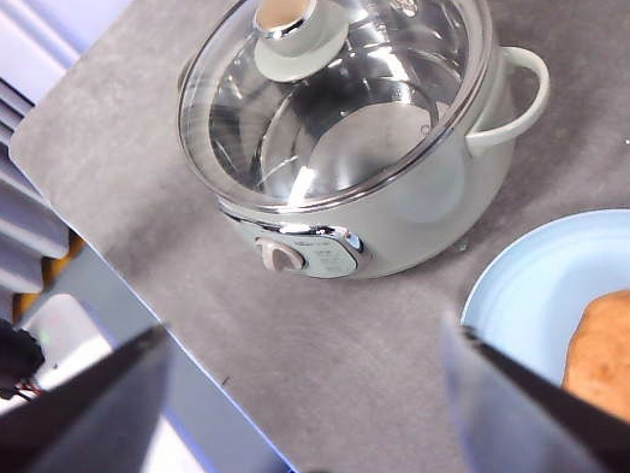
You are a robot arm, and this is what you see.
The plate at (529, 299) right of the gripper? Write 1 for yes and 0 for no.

1

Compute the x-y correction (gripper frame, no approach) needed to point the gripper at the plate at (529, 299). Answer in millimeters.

Go 158 mm right and 114 mm down.

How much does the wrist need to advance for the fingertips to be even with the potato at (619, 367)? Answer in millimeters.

About 142 mm.

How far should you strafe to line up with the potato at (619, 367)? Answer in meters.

Roughly 0.175 m right.

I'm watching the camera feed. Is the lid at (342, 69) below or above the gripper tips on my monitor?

In the image, the lid at (342, 69) is above the gripper tips.

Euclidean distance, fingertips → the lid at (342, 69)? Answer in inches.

15.6 in in a straight line.

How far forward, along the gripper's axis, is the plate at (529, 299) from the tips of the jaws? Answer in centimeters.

Still 23.0 cm.

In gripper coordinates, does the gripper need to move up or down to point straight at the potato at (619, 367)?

It's down in the gripper's frame.

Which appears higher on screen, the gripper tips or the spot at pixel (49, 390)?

In the shot, the gripper tips appear higher than the spot at pixel (49, 390).

